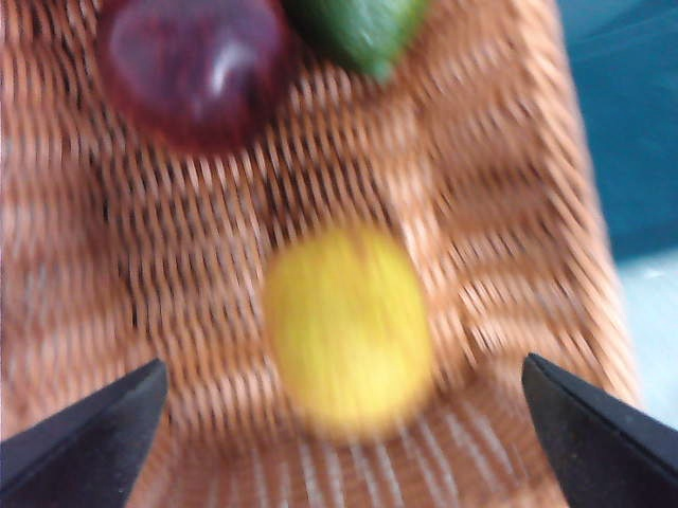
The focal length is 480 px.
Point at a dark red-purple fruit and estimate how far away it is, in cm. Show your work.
Position in the image: (196, 69)
Edge pixels: (101, 77), (289, 77)
Size in pixels = 289 − 101 = 188 px
Real size ≈ 5.7 cm
Distance from the camera = focal length × real size ÷ size in pixels = 480 × 5.7 ÷ 188 = 14.6 cm
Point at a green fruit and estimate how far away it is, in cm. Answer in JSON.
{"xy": [360, 25], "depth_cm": 15.5}
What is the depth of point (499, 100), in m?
0.160
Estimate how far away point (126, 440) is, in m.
0.104
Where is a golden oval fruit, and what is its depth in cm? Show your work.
Position in the image: (349, 329)
Edge pixels: (273, 353), (425, 310)
Size in pixels = √((425 − 273)² + (353 − 310)²) = 158 px
Real size ≈ 5.5 cm
Distance from the camera = focal length × real size ÷ size in pixels = 480 × 5.5 ÷ 158 = 16.7 cm
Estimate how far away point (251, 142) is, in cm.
16.8
